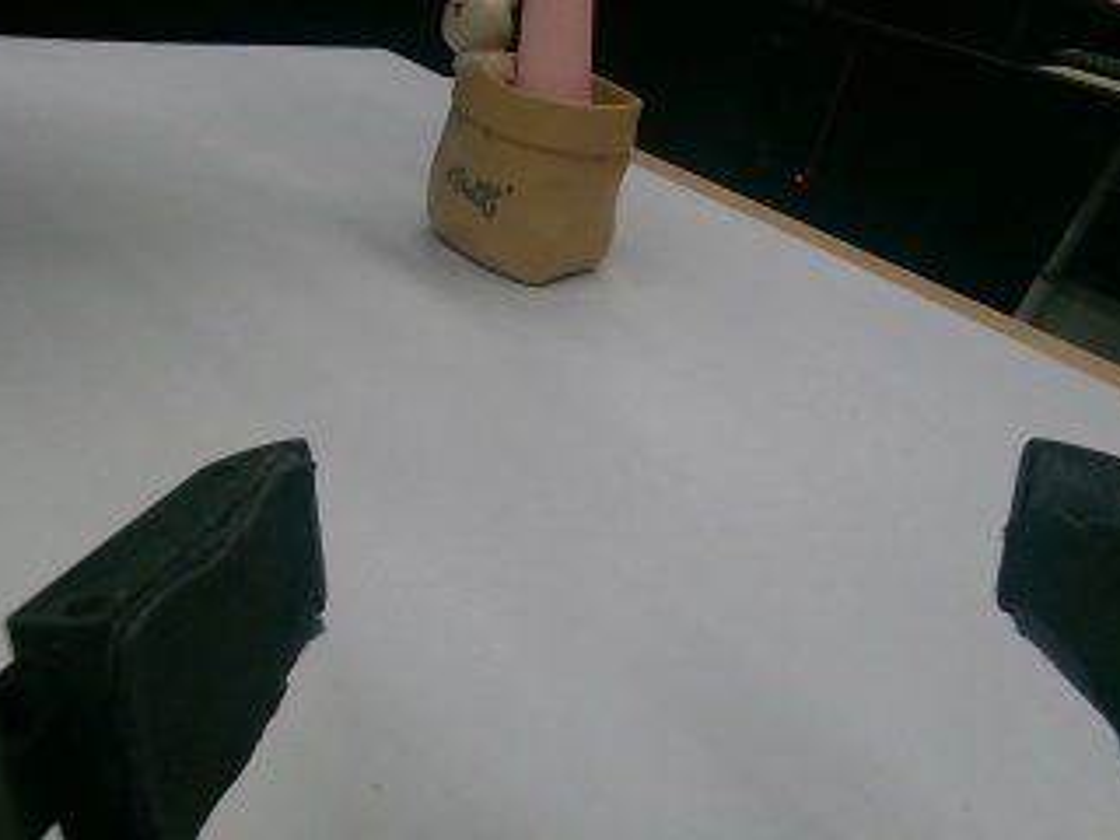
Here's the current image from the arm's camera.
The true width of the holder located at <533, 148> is 3.0 inches.
